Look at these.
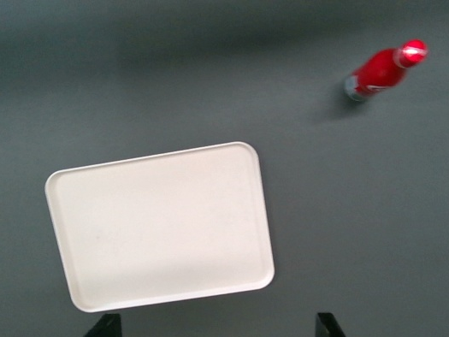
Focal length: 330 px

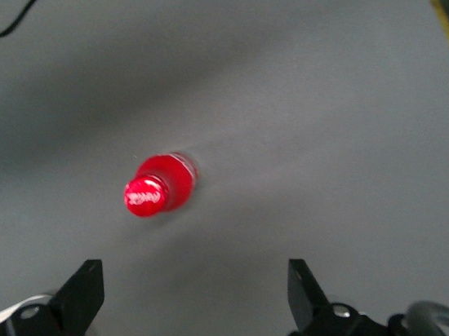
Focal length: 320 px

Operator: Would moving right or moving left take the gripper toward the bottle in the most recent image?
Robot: left
